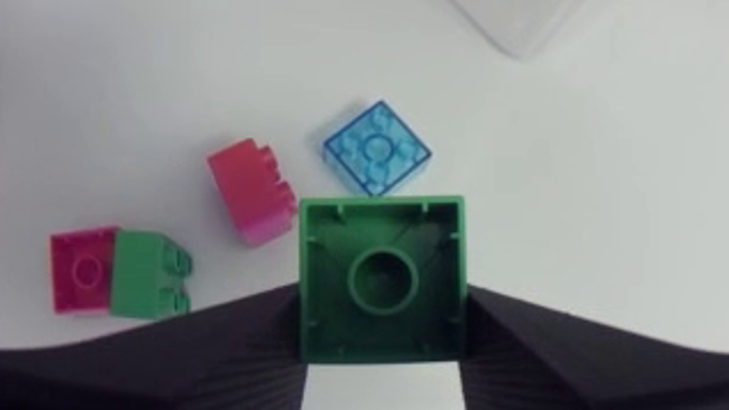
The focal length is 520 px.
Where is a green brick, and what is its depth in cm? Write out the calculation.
Position in the image: (382, 272)
Edge pixels: (382, 199), (382, 362)
Span in pixels = 362 − 199 = 163 px
Actual span ≈ 3.2 cm
Depth = focal length × actual span ÷ span in pixels = 520 × 3.2 ÷ 163 = 10.2 cm
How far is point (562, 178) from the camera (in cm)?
23.2
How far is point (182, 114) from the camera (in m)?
0.22
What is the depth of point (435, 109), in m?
0.24
